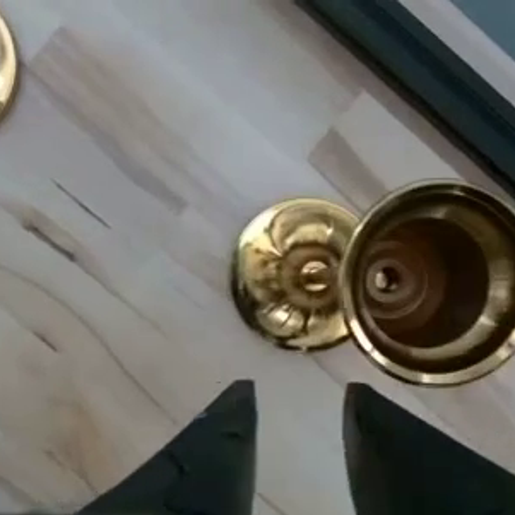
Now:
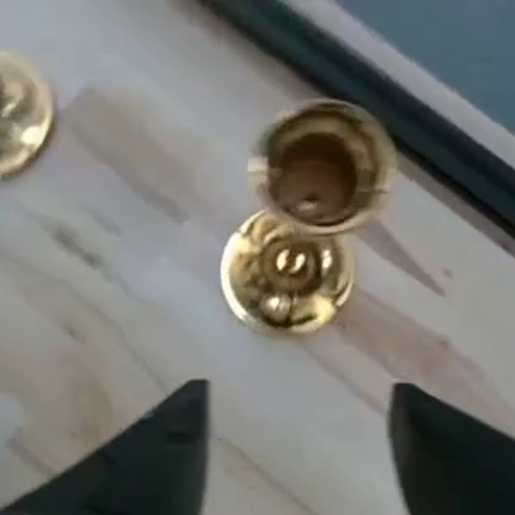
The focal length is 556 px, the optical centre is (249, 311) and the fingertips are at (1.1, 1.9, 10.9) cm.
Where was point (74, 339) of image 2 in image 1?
[52, 349]
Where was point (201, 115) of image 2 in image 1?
[204, 76]
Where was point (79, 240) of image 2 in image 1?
[53, 229]
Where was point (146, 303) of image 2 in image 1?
[137, 307]
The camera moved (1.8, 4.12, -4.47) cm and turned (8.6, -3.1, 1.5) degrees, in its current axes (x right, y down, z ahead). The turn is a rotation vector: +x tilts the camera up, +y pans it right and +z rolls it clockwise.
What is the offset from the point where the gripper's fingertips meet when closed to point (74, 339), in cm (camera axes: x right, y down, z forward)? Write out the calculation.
Same point in image 1: (52, 349)
Lens distortion: small
With the camera's turn undone = (52, 349) rotated by (-8.6, 3.1, -1.5) degrees = (83, 438)
Disparity in y = 438 - 339 = 99 px
Pixels from centre = 438 - 311 = 127 px
Depth = (focal length × move down - pixels from centre × move ahead) / disparity = (556 × 4.12 - 127 × (-4.47)) / 99 = (2290.72 - (-567.69)) / 99 = 2858.41 / 99 = 28.9 cm
Right of the camera = (x - centre x) × depth / focal length = (74 - 249) × 28.9 / 556 = -9.1 cm
Down from the camera = (y - centre y) × depth / focal length = (339 - 311) × 28.9 / 556 = 1.5 cm
From the fingertips = (right, down, depth) - fingertips = (-9.1, 1.5, 28.9) - (1.1, 1.9, 10.9) = (-10.2, -0.4, 18.0) cm
Between the fingers? no
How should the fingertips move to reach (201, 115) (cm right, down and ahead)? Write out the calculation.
Same point in image 1: (204, 76)
Lens distortion: small
With the camera's turn undone = (204, 76) rotated by (-8.6, 3.1, -1.5) degrees = (231, 170)
Disparity in y = 170 - 115 = 55 px
Pixels from centre = 170 - 311 = -141 px
Depth = (focal length × move down - pixels from centre × move ahead) / disparity = (556 × 4.12 - (-141) × (-4.47)) / 55 = (2290.72 - 630.27) / 55 = 1660.45 / 55 = 30.2 cm
Right of the camera = (x - centre x) × depth / focal length = (201 - 249) × 30.2 / 556 = -2.6 cm
Down from the camera = (y - centre y) × depth / focal length = (115 - 311) × 30.2 / 556 = -10.6 cm
From the fingertips = (right, down, depth) - fingertips = (-2.6, -10.6, 30.2) - (1.1, 1.9, 10.9) = (-3.7, -12.5, 19.3) cm
Between the fingers? no
